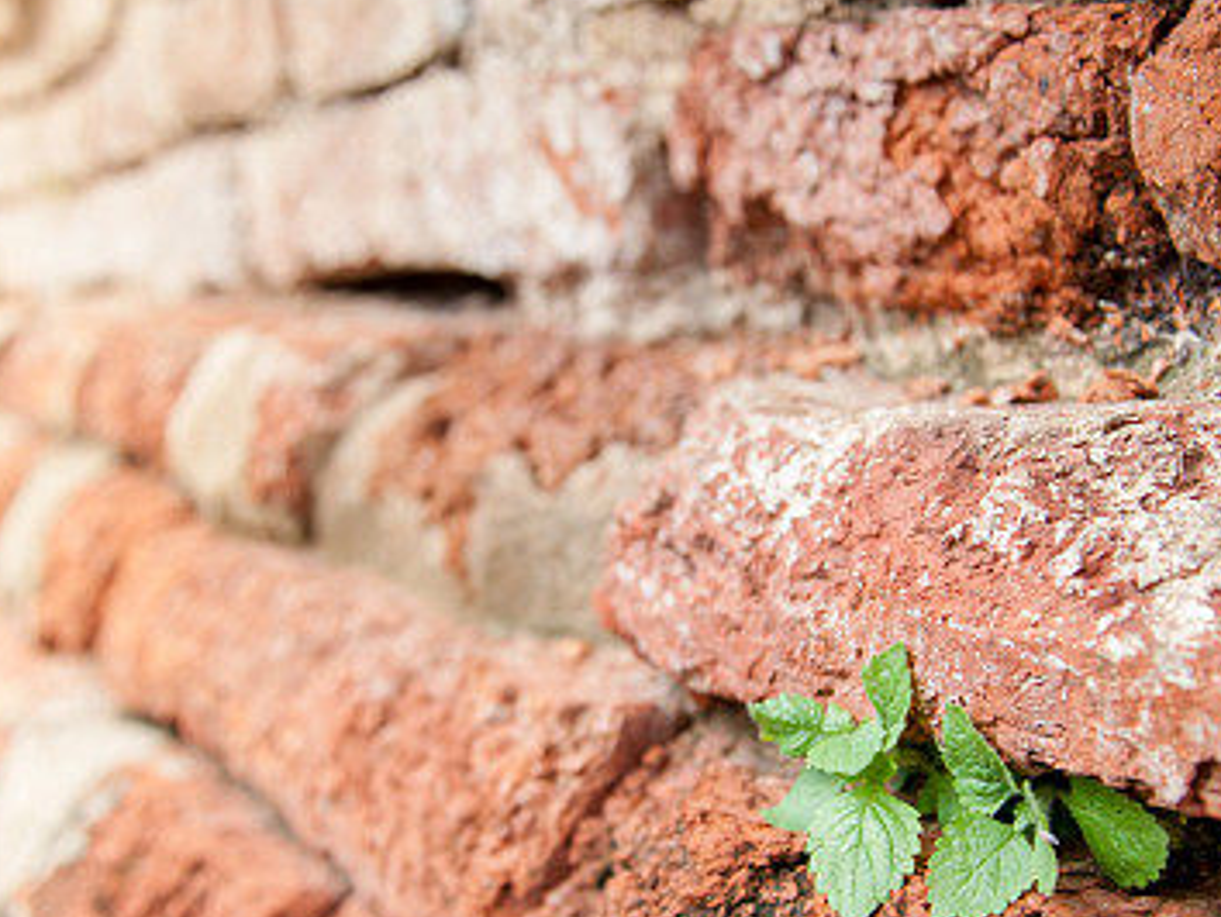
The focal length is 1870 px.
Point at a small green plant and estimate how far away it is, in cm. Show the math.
Location: (946, 794)
Endpoints: (753, 722), (1160, 873)
Size in pixels = sqrt((1160 - 753)**2 + (873 - 722)**2) = 434 px
True size ~ 8.1 cm
Distance = focal length * true size / size in pixels = 1870 * 8.1 / 434 = 34.9 cm
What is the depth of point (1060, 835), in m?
0.34
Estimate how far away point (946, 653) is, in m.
0.34
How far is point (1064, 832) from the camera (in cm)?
34.2
